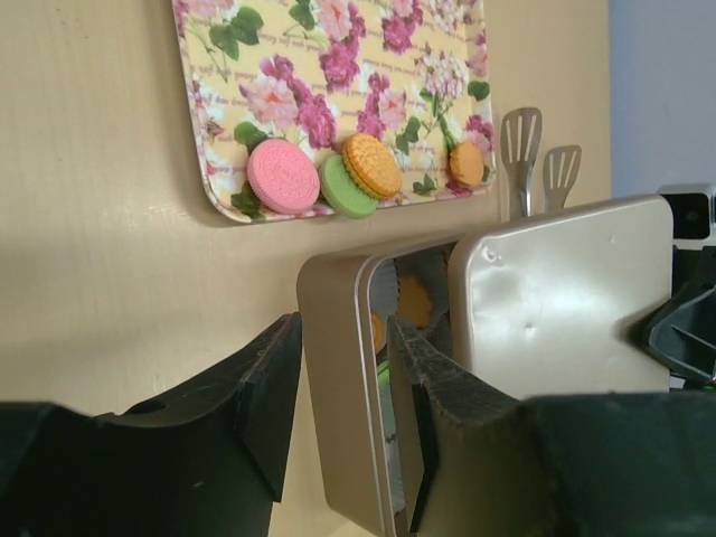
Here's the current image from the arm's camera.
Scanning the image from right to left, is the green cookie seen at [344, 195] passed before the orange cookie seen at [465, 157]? no
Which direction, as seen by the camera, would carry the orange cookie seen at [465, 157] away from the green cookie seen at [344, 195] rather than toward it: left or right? right
